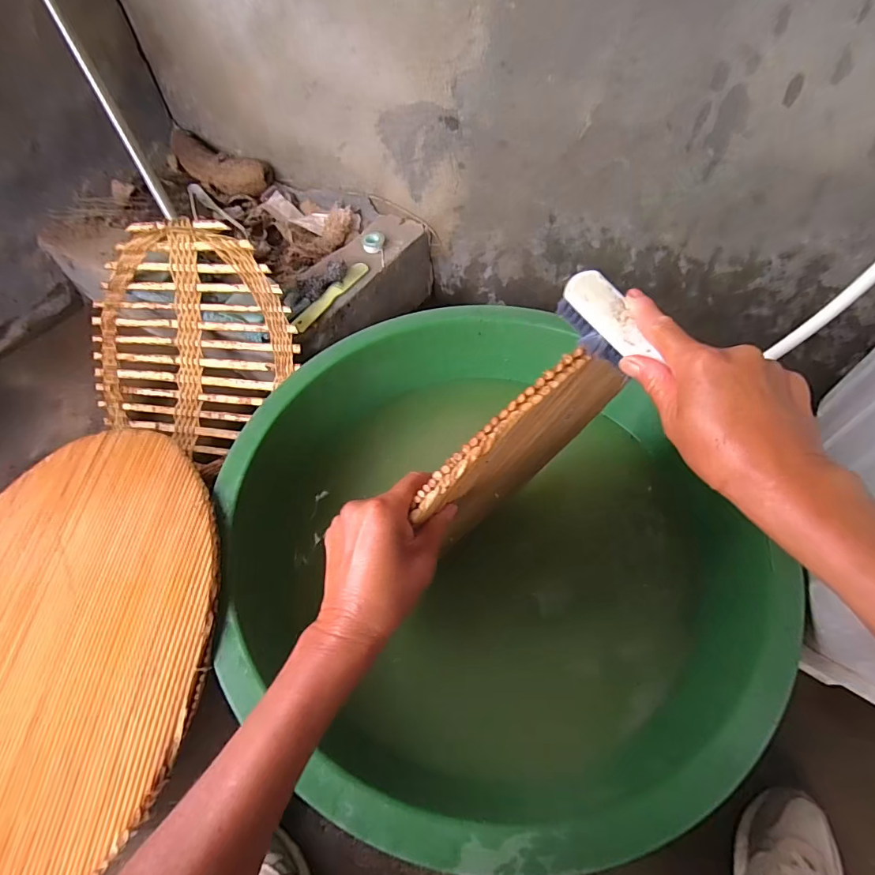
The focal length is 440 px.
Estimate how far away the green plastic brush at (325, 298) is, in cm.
83.0
